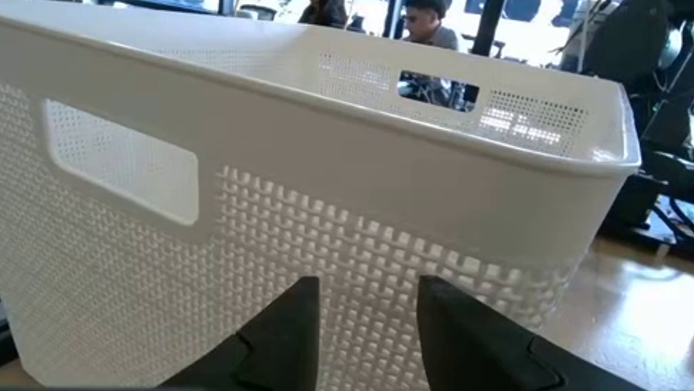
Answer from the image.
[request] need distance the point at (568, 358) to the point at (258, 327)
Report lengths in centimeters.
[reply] Roughly 4.7 cm in a straight line.
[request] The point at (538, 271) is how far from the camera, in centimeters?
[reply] 11.8 cm, roughly.
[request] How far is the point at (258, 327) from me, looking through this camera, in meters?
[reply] 0.075 m, roughly.
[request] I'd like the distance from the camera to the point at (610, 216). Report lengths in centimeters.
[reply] Estimated at 71.2 cm.
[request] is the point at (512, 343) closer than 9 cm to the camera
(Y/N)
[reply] Y
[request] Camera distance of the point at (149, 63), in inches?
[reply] Estimated at 5.9 in.
